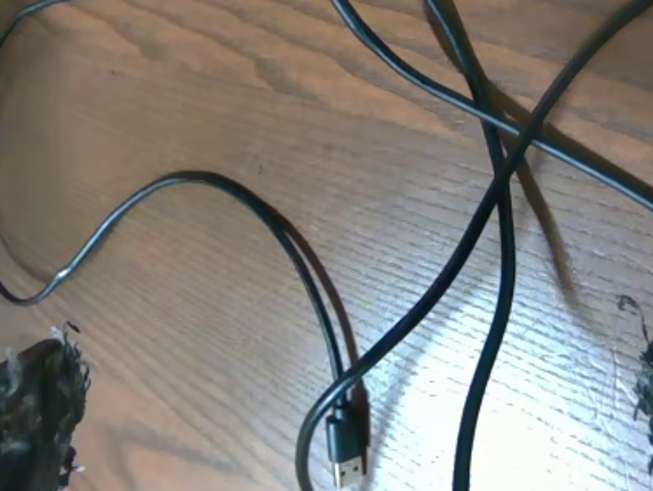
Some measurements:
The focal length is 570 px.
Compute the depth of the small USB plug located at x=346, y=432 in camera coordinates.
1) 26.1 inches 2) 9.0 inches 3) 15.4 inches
2) 9.0 inches

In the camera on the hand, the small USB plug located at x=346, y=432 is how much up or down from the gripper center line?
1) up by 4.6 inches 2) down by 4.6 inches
2) down by 4.6 inches

